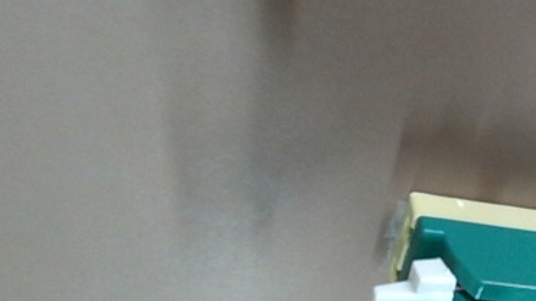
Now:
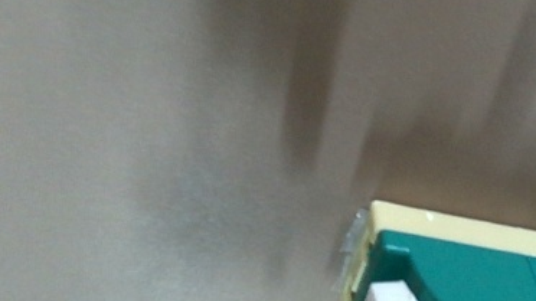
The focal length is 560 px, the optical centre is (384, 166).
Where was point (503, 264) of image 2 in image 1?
[525, 240]
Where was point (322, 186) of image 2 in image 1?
[366, 180]
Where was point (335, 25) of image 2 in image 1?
[371, 46]
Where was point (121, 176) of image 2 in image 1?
[199, 180]
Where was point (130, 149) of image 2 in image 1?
[206, 157]
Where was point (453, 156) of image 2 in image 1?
[477, 149]
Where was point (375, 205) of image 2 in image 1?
[413, 196]
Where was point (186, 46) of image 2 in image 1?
[250, 71]
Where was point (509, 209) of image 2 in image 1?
[529, 193]
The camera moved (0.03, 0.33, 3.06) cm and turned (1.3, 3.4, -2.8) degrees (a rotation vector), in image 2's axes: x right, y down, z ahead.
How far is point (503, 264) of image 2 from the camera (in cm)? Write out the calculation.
In image 1: (525, 240)
Lens distortion: small
With the camera's turn undone = (525, 240) rotated by (-1.3, -3.4, 2.8) degrees = (487, 258)
Shift in x = 487 − 503 = -16 px
Pixels from centre = 487 − 384 = 103 px
Depth = (focal length × move right − pixels from centre × move ahead) ÷ shift = (560 × 0.03 − 103 × 3.06) ÷ (-16) = (16.8 − 315.18) ÷ (-16) = -298.38 ÷ (-16) = 18.6 cm
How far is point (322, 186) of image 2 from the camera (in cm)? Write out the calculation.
In image 1: (366, 180)
Lens distortion: small
With the camera's turn undone = (366, 180) rotated by (-1.3, -3.4, 2.8) degrees = (332, 191)
Shift in x = 332 − 322 = 10 px
Pixels from centre = 332 − 384 = -52 px
Depth = (focal length × move right − pixels from centre × move ahead) ÷ shift = (560 × 0.03 − (-52) × 3.06) ÷ 10 = (16.8 − (-159.12)) ÷ 10 = 175.92 ÷ 10 = 17.6 cm
